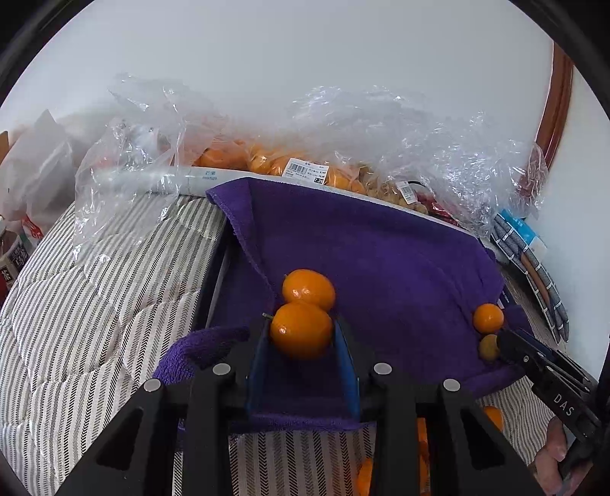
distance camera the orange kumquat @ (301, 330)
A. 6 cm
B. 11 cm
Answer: B
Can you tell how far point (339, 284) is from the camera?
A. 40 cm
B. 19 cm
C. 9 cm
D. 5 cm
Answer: B
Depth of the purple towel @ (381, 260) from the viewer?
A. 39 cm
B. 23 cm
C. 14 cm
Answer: B
